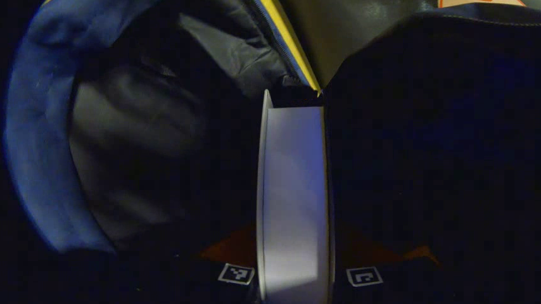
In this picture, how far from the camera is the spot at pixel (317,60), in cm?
42.7 cm
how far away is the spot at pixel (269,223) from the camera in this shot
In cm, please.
8.3 cm
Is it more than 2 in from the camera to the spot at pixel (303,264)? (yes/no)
yes
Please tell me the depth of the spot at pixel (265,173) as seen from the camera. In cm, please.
8.8 cm
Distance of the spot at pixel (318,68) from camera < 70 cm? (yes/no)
yes
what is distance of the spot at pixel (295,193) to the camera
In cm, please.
8.4 cm
